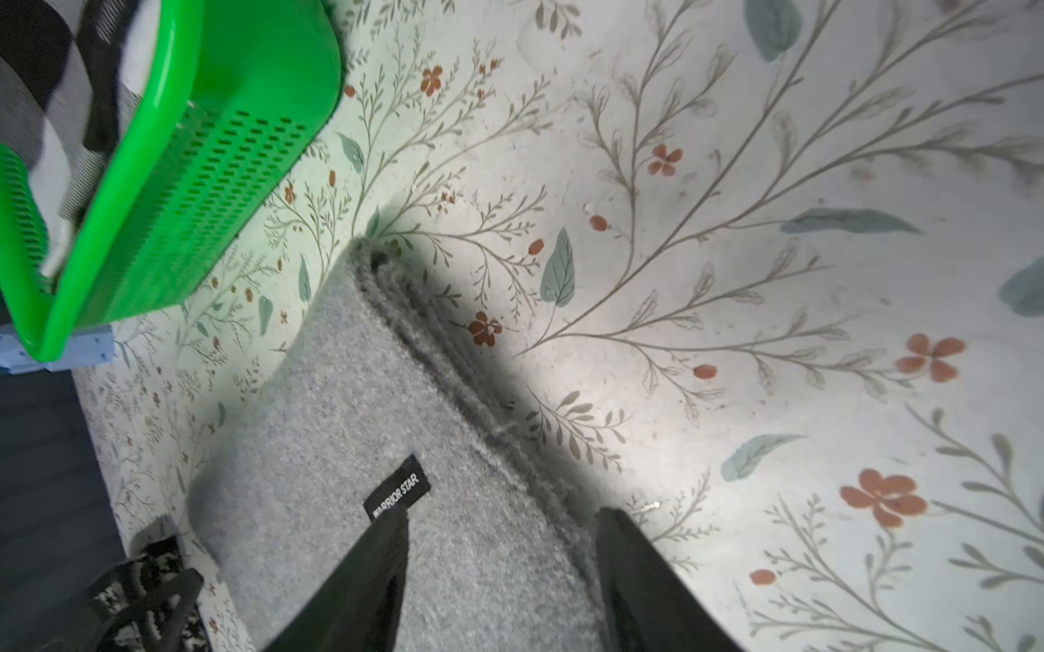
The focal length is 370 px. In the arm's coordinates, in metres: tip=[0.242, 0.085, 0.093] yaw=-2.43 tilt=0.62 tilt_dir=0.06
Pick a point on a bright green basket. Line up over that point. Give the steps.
Bright green basket: at (244, 80)
Spot straight below the gripper: (602, 419)
Offset right in the picture ≈ -0.158 m
Offset up in the picture ≈ 0.149 m
Picture right, in the arm's axes = (cos(yaw), sin(yaw)) = (cos(-2.43), sin(-2.43)) = (-0.757, -0.653)
Picture up, in the arm's axes = (-sin(yaw), cos(yaw)) = (0.653, -0.757)
Move = offset right × picture right + offset up × picture up = -0.158 × (-0.757, -0.653) + 0.149 × (0.653, -0.757) = (0.217, -0.010) m
Target = tip + move = (0.242, 0.085) + (0.217, -0.010) = (0.459, 0.075) m
Length of the move = √(0.217² + (-0.010)²) = 0.217 m
Lined up before moving (within 0.02 m)? 0.217 ≥ 0.02, so no
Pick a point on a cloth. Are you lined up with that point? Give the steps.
Cloth: at (375, 392)
Spot straight below the gripper: (602, 419)
Offset right in the picture ≈ -0.100 m
Offset up in the picture ≈ 0.008 m
Picture right, in the arm's axes = (cos(yaw), sin(yaw)) = (cos(-2.43), sin(-2.43)) = (-0.757, -0.653)
Picture up, in the arm's axes = (-sin(yaw), cos(yaw)) = (0.653, -0.757)
Move = offset right × picture right + offset up × picture up = -0.100 × (-0.757, -0.653) + 0.008 × (0.653, -0.757) = (0.081, 0.059) m
Target = tip + move = (0.242, 0.085) + (0.081, 0.059) = (0.323, 0.144) m
Length of the move = √(0.081² + 0.059²) = 0.100 m
Lined up (within 0.02 m)? 0.100 ≥ 0.02, so no
